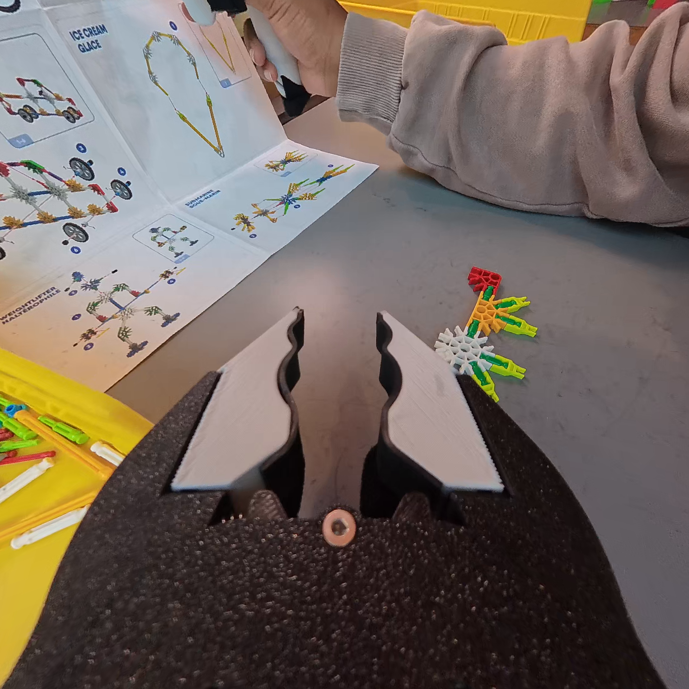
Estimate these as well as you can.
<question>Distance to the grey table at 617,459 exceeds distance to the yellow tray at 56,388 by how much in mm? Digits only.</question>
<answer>76</answer>
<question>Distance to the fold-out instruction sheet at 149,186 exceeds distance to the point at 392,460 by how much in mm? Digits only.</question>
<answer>225</answer>
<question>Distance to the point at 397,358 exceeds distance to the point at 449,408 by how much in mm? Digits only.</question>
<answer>20</answer>
